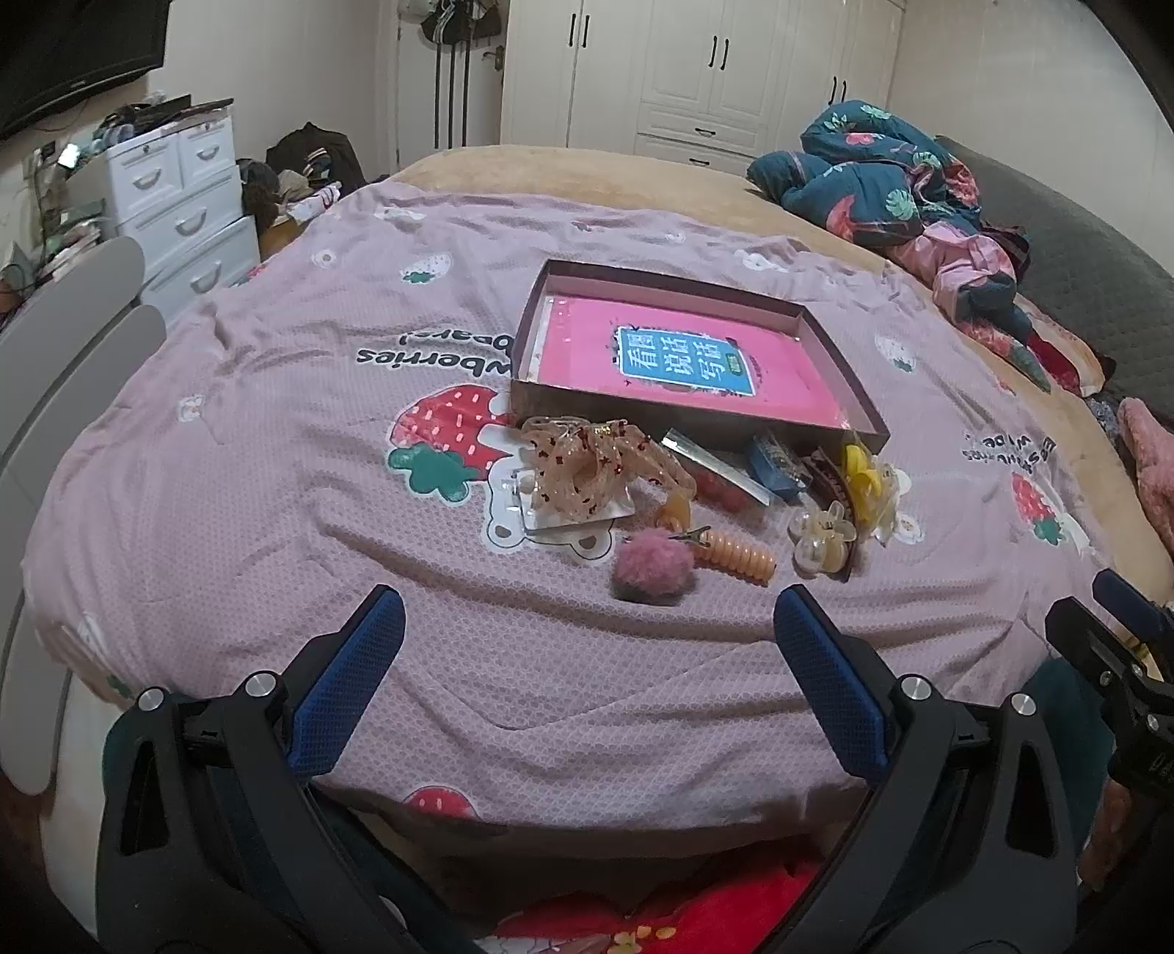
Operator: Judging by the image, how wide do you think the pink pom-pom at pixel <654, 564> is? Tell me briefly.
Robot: 4.0cm
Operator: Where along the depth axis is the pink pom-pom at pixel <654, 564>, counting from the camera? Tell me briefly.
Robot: 21.6cm, roughly.
